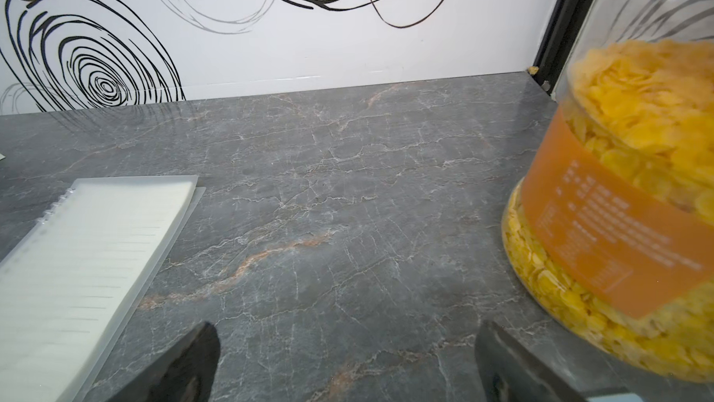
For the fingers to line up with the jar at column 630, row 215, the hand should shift 11.5 cm right.
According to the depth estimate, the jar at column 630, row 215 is 10.8 cm from the camera.
